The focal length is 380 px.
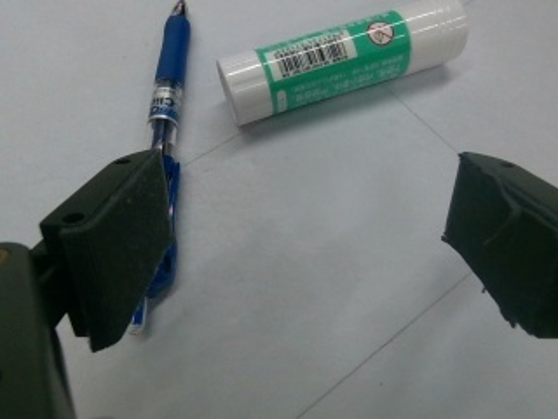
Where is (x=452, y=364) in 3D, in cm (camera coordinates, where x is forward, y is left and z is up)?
(11.2, -5.2, -4.6)

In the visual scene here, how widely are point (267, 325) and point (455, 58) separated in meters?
0.138

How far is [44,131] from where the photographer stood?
0.156 metres

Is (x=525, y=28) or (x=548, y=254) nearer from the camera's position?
(x=548, y=254)

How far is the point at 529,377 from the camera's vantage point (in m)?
0.109

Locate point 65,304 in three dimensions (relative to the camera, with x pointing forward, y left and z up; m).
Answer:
(0.072, 0.040, -0.018)

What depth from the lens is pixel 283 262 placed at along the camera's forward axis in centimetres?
12.7

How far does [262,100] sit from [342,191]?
0.144ft

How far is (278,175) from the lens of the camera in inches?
5.59

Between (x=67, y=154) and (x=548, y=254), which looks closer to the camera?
(x=548, y=254)

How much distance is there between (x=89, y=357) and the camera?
0.116 metres

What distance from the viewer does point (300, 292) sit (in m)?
0.123

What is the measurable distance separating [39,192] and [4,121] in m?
0.042

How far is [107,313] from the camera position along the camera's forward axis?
0.243ft

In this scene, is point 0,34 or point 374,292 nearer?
point 374,292

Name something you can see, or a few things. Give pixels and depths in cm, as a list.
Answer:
- blue pen (168, 96): 14.8 cm
- glue stick (342, 58): 13.8 cm

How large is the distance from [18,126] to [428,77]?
0.173 meters

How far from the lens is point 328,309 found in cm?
12.0
